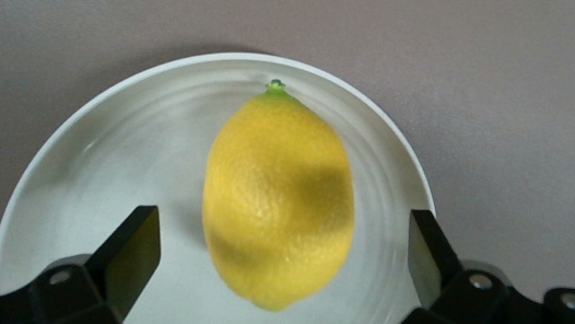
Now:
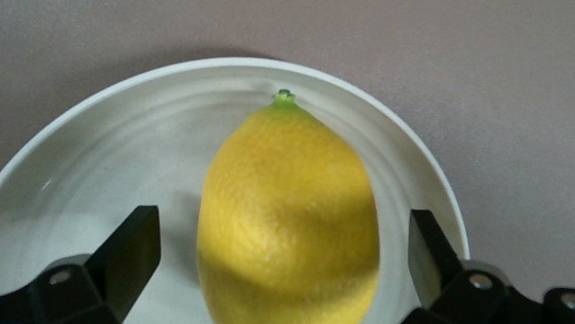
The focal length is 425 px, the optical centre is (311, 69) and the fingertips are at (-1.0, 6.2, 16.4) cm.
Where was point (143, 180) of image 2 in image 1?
[157, 157]
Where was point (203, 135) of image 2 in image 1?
[208, 119]
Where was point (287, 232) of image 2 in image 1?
[275, 193]
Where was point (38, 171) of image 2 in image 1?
[70, 148]
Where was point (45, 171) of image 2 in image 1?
[75, 148]
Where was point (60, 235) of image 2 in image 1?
[87, 204]
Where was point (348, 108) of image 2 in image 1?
[332, 97]
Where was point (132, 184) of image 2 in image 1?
[147, 161]
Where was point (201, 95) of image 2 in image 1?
[205, 85]
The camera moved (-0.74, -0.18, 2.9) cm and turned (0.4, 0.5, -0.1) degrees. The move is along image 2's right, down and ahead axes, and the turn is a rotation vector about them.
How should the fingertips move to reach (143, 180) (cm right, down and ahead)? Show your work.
Same point in image 1: (157, 157)
Lens distortion: small
Without the rotation = (157, 157) rotated by (-0.4, -0.5, 0.1) degrees = (152, 160)
Parallax in y = 160 - 180 = -20 px
Pixels from centre = 160 - 69 = 91 px
Depth = (focal length * move down - pixels from centre * move ahead) / parallax = (425 * (-0.18) - 91 * 2.9) / (-20) = (-76.5 - 263.9) / (-20) = -340.4 / (-20) = 17.0 cm
Right of the camera = (x - centre x) * depth / focal length = (143 - 311) * 17.0 / 425 = -6.7 cm
Down from the camera = (y - centre y) * depth / focal length = (180 - 69) * 17.0 / 425 = 4.4 cm
Offset = (right, down, depth) - fingertips = (-6.7, 4.4, 17.0) - (-1.0, 6.2, 16.4) = (-5.7, -1.8, 0.6) cm
If I closed now, would that point be between the fingertips? no
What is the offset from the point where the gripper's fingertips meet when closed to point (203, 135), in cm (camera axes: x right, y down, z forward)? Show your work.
Same point in image 1: (208, 119)
Lens distortion: small
Without the rotation = (208, 119) rotated by (-0.4, -0.5, 0.1) degrees = (204, 122)
Parallax in y = 122 - 135 = -13 px
Pixels from centre = 122 - 69 = 53 px
Depth = (focal length * move down - pixels from centre * move ahead) / parallax = (425 * (-0.18) - 53 * 2.9) / (-13) = (-76.5 - 153.7) / (-13) = -230.2 / (-13) = 17.7 cm
Right of the camera = (x - centre x) * depth / focal length = (203 - 311) * 17.7 / 425 = -4.5 cm
Down from the camera = (y - centre y) * depth / focal length = (135 - 69) * 17.7 / 425 = 2.7 cm
Offset = (right, down, depth) - fingertips = (-4.5, 2.7, 17.7) - (-1.0, 6.2, 16.4) = (-3.5, -3.5, 1.3) cm
If I closed now, would that point be between the fingertips? no
